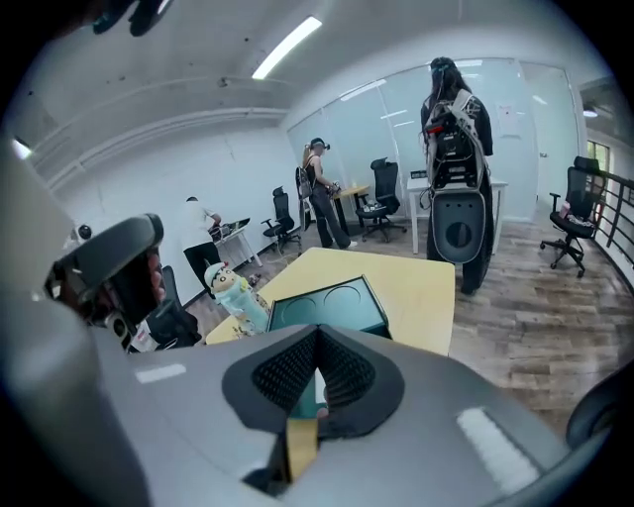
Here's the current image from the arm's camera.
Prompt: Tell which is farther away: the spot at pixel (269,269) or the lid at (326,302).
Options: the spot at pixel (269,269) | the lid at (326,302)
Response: the spot at pixel (269,269)

